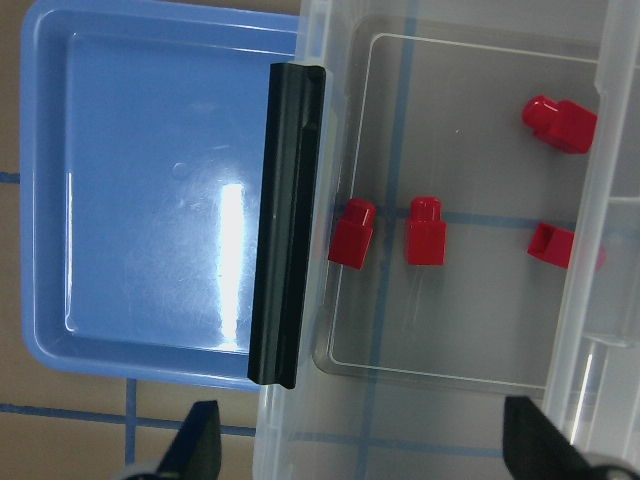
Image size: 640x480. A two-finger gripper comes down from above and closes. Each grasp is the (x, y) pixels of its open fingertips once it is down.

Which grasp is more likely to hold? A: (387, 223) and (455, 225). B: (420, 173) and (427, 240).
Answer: A

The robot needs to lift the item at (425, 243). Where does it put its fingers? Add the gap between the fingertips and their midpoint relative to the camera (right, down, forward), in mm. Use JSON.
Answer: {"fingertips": [[391, 226], [451, 228]], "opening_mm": 53, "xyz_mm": [89, -13, 417]}

